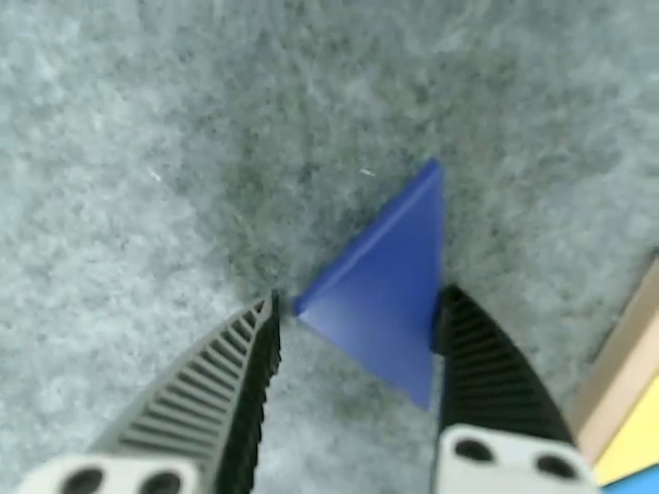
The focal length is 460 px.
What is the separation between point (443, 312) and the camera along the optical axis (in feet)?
0.371

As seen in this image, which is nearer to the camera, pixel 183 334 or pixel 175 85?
pixel 175 85

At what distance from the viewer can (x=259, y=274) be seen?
11.5 centimetres

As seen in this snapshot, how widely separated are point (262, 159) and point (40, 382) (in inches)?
3.43

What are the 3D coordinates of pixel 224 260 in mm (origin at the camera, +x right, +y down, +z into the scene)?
(-25, 2, 114)

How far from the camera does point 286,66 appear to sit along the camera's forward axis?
0.318ft

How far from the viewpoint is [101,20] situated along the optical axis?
0.092 meters

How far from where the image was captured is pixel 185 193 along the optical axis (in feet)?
0.351

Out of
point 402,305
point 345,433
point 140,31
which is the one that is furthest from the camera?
point 345,433

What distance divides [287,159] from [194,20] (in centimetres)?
3.3

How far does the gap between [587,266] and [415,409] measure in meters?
0.061

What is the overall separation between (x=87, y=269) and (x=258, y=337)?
1.80 inches

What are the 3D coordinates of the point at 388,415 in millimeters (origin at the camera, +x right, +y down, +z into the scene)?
(18, 48, 135)

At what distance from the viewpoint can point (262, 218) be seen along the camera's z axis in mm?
110

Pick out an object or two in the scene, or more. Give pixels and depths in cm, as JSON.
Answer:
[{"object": "blue triangle", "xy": [387, 279], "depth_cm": 11.2}]

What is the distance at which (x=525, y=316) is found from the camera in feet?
0.404

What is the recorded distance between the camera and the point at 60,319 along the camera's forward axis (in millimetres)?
119

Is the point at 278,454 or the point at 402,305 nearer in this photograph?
the point at 402,305
